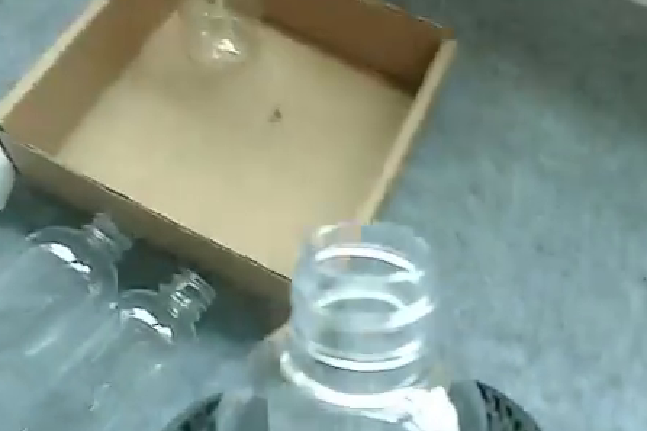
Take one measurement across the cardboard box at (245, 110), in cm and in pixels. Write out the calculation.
Real span ≈ 15.7 cm
Edge pixels: (73, 24), (390, 183)
Span in pixels = √((390 − 73)² + (183 − 24)²) = 355 px
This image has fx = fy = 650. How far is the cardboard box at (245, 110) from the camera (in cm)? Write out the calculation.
Depth = focal length × real span / span in pixels = 650 × 15.7 / 355 = 28.7 cm
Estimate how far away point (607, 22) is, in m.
0.409
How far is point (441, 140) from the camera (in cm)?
35.0
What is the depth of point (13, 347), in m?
0.267
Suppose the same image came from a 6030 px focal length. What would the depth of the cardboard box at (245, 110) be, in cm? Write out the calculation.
Depth = focal length × real span / span in pixels = 6030 × 15.7 / 355 = 266.7 cm
